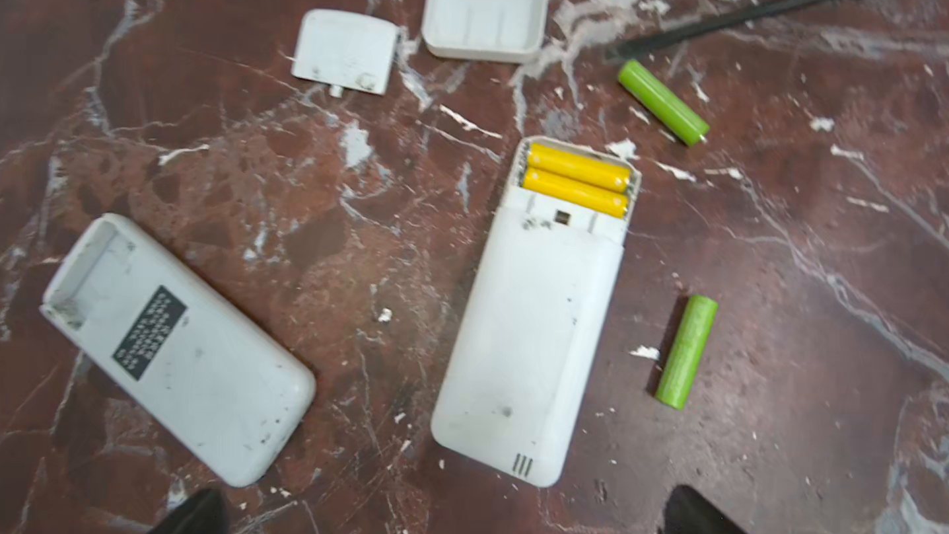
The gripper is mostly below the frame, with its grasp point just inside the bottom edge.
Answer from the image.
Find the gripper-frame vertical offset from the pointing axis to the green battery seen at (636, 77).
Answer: 0.067 m up
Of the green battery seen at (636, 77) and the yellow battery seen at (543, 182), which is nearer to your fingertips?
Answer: yellow battery
